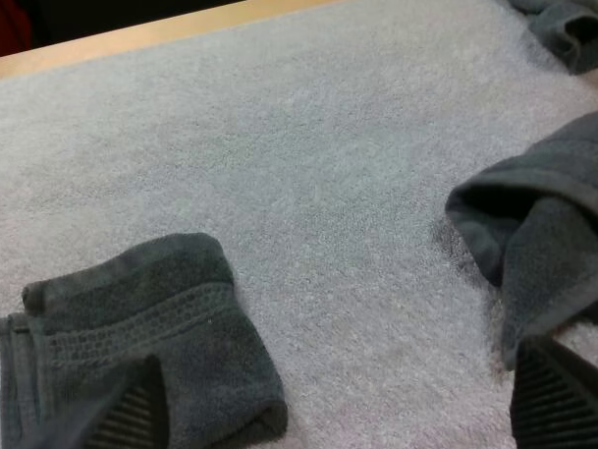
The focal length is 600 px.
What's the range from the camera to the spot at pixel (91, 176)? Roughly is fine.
The spot at pixel (91, 176) sits about 0.51 meters away.
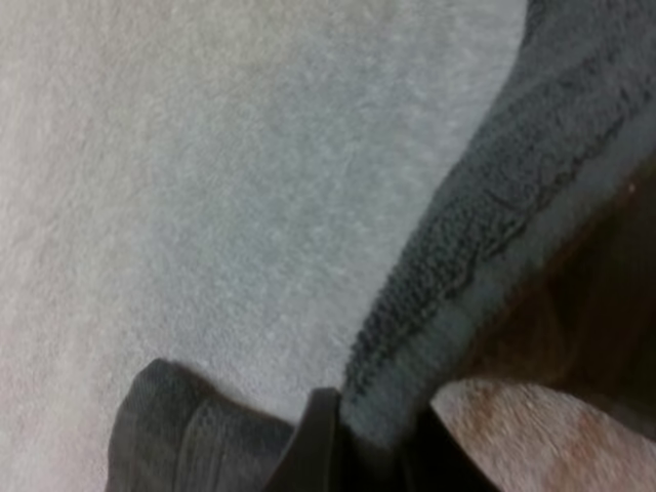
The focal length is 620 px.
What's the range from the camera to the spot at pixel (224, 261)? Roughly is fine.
The spot at pixel (224, 261) sits about 0.37 meters away.
